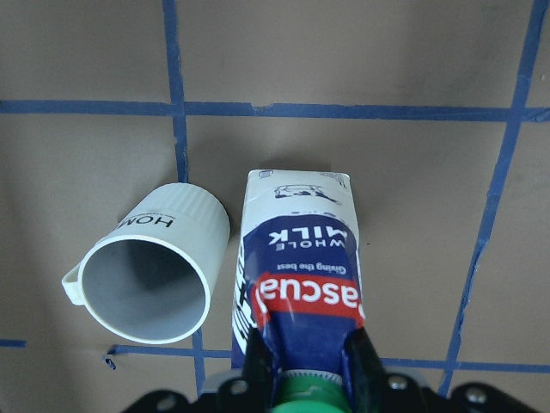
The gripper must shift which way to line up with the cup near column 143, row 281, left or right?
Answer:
Left, that's it.
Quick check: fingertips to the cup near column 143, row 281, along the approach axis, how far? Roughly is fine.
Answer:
Approximately 6 inches.
